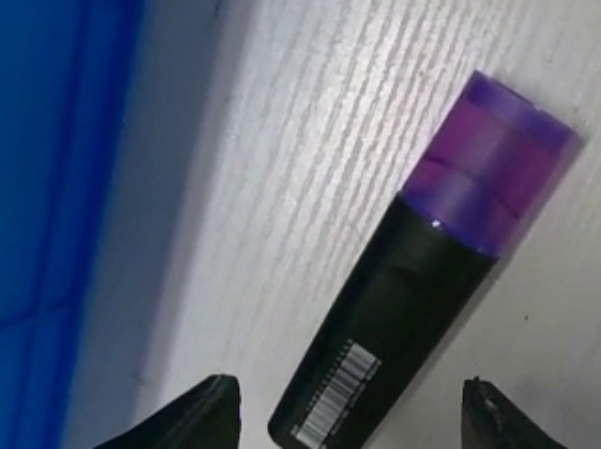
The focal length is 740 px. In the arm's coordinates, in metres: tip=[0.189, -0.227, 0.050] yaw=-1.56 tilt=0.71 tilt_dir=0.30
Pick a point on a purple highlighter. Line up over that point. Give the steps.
Purple highlighter: at (493, 159)
Where the gripper would land: (380, 359)
Offset right in the picture ≈ 0.026 m
Offset up in the picture ≈ 0.047 m
Picture right, in the arm's axes = (cos(yaw), sin(yaw)) = (cos(-1.56), sin(-1.56)) = (0.011, -1.000)
Picture up, in the arm's axes = (-sin(yaw), cos(yaw)) = (1.000, 0.011)
Move = offset right × picture right + offset up × picture up = 0.026 × (0.011, -1.000) + 0.047 × (1.000, 0.011) = (0.047, -0.025) m
Target = tip + move = (0.189, -0.227) + (0.047, -0.025) = (0.236, -0.252) m
Distance to move = √(0.047² + (-0.025)²) = 0.053 m
Lined up already (within 0.02 m)? 0.053 ≥ 0.02, so no
